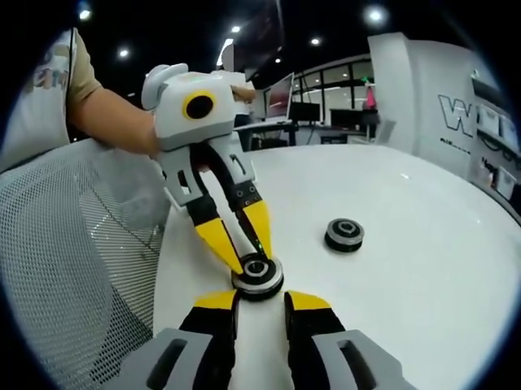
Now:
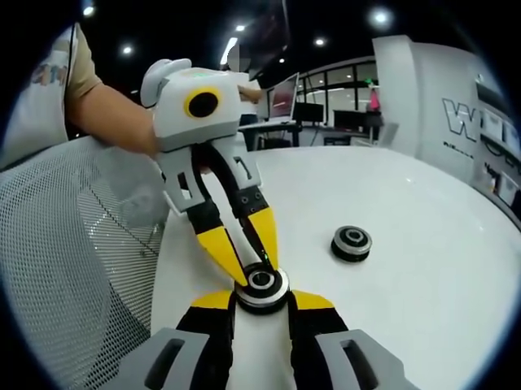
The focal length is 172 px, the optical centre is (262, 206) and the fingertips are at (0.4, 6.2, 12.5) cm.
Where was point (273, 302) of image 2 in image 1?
[267, 288]
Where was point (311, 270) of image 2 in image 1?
[304, 261]
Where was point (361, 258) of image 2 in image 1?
[354, 249]
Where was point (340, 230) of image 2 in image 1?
[333, 222]
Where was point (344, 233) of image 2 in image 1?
[337, 225]
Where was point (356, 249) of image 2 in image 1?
[349, 239]
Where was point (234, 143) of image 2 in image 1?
[230, 142]
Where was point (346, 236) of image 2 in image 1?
[338, 227]
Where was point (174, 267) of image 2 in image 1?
[175, 262]
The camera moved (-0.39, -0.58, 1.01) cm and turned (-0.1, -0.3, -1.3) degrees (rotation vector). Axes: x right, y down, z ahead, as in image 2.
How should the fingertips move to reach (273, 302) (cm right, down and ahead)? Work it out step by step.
In image 1: (267, 288)
Lens distortion: too large to triangulate
Depth by eye ≈ 10.5 cm
Right of the camera ≈ 0.7 cm
Down from the camera ≈ 6.6 cm
Offset = (right, down, depth) − fingertips = (0.7, 6.6, 10.5) − (0.4, 6.2, 12.5) = (0.3, 0.4, -2.0) cm
If I closed now, would that point be between the fingertips? yes
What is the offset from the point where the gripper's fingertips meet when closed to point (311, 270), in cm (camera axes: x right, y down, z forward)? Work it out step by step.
In image 1: (304, 261)
Lens distortion: small
Corrected for the turn = (304, 261) rotated by (0.1, 0.3, 1.3) degrees = (304, 262)
Parallax in y = 262 − 270 = -8 px, too small to triangulate
Depth by eye ≈ 14.6 cm
Right of the camera ≈ 4.5 cm
Down from the camera ≈ 6.0 cm
Offset = (right, down, depth) − fingertips = (4.5, 6.0, 14.6) − (0.4, 6.2, 12.5) = (4.1, -0.2, 2.1) cm
If I closed now, would that point be between the fingertips? no
